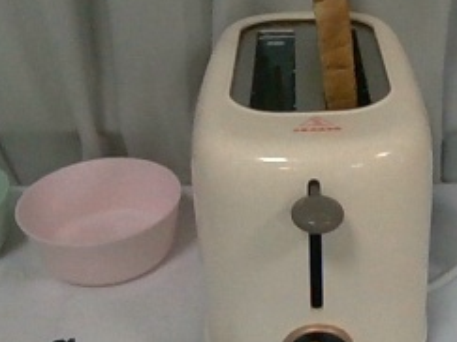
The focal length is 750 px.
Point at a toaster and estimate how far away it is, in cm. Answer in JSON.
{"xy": [313, 196], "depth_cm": 35.1}
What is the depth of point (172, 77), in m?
0.554
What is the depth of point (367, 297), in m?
0.392
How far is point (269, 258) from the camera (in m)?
0.380
